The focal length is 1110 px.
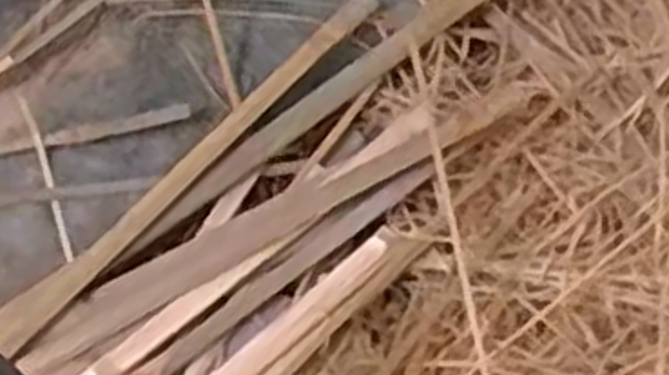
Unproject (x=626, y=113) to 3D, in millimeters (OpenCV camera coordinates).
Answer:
(246, -63, 937)

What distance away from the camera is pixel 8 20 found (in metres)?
1.002

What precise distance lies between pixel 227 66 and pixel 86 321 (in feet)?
0.801

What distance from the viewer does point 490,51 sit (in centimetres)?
103.0

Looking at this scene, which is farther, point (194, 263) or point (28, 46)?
point (28, 46)

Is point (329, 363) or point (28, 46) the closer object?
point (329, 363)

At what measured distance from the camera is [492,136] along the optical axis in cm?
94.2

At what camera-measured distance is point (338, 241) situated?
0.914m

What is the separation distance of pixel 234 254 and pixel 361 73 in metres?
0.200

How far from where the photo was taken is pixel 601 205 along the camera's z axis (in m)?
0.883

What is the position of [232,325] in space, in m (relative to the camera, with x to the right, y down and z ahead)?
(-0.080, 0.109, 0.888)

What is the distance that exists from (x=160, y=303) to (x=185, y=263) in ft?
0.124

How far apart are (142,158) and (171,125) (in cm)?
3.6

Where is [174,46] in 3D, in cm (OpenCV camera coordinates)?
(-14.0, -12.4, 97.3)

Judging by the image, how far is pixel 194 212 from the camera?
0.928 meters

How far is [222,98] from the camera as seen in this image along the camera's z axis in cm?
94.2

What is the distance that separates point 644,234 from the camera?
845 millimetres

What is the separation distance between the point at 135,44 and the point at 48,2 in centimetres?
8.9

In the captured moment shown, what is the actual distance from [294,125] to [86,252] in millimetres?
205

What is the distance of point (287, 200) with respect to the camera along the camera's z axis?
3.026 ft
